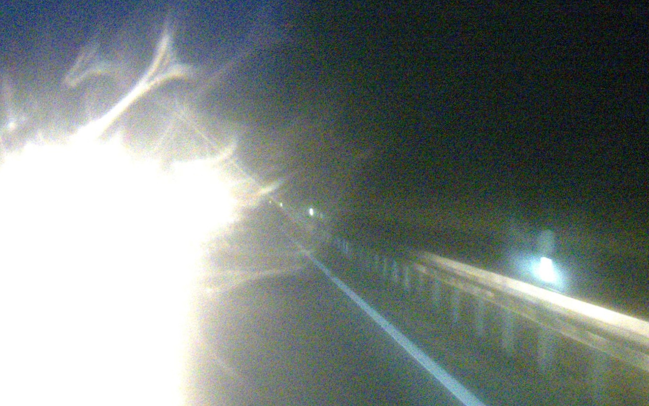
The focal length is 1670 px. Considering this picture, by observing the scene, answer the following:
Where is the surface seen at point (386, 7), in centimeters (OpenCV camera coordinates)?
(179, -558, 4805)

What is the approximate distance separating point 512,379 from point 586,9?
18.8m

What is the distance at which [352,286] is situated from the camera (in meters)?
27.2

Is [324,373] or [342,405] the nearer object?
[342,405]

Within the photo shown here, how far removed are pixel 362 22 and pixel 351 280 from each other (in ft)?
68.6

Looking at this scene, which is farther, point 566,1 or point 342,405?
point 566,1

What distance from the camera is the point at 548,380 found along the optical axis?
1337 centimetres

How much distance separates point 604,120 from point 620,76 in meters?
2.57

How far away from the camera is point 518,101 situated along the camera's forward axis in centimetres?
3998

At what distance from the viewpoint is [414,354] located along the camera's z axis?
15.7 meters

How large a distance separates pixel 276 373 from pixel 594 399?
309 centimetres

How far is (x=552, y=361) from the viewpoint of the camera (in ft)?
52.1

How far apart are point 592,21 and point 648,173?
8.25m

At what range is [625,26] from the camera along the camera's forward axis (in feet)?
107

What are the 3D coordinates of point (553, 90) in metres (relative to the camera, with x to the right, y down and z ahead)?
(5.38, -2.63, 39.40)

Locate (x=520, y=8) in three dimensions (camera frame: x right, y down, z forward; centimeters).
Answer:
(460, -454, 3930)

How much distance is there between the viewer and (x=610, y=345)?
13659 millimetres

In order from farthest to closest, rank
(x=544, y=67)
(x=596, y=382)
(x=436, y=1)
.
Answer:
(x=436, y=1) > (x=544, y=67) > (x=596, y=382)

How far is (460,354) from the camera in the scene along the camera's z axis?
15.8m

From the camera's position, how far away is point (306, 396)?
40.6ft

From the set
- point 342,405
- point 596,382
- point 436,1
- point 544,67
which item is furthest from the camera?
point 436,1

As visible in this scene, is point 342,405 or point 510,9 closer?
point 342,405

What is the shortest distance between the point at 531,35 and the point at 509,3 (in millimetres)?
912
